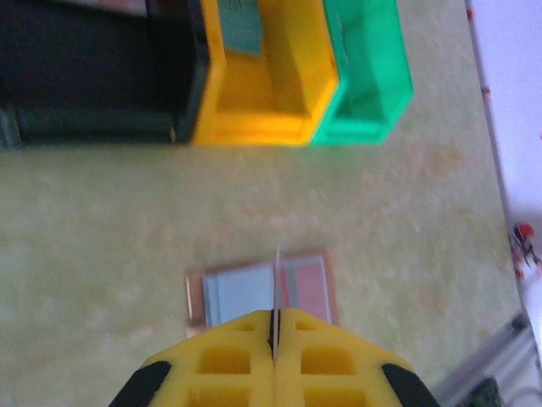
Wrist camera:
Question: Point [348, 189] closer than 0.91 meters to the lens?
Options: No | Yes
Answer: Yes

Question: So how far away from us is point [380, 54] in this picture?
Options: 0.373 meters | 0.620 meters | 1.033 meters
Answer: 0.373 meters

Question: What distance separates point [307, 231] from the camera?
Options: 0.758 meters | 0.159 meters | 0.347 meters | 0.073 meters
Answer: 0.347 meters

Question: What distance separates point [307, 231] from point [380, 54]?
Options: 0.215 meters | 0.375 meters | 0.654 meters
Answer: 0.215 meters

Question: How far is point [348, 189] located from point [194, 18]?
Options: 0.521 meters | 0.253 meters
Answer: 0.253 meters

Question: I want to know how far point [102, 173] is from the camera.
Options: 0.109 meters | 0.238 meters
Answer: 0.238 meters

